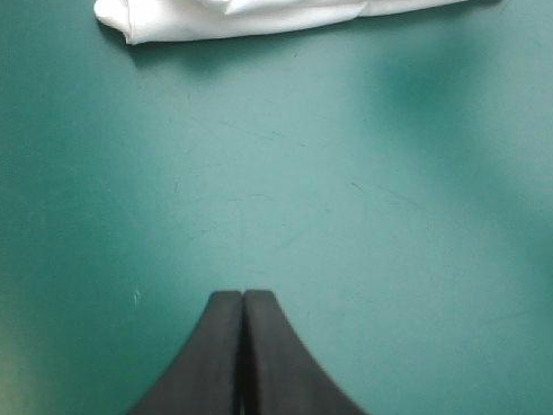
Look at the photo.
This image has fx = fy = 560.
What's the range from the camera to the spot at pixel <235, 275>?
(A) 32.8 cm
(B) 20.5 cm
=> A
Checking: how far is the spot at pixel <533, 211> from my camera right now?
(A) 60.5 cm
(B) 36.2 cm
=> B
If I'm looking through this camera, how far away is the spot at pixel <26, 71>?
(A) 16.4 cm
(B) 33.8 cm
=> B
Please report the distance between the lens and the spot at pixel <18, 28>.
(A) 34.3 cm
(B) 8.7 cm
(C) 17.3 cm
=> A
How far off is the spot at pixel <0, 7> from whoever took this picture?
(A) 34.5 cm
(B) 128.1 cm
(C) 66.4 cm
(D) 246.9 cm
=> A
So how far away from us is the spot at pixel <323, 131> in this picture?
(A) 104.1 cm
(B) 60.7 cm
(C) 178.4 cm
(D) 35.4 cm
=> D
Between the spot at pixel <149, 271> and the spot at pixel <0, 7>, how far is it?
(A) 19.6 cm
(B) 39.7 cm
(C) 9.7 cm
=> A
